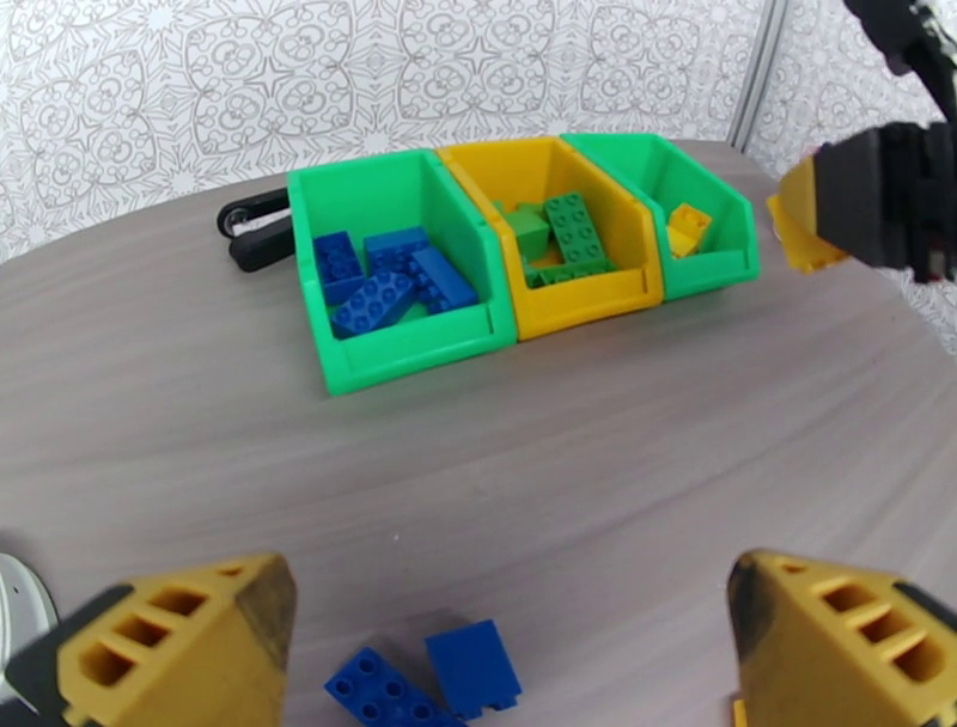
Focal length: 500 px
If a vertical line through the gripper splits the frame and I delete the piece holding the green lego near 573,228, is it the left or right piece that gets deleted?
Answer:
right
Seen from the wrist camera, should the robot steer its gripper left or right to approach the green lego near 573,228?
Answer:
right
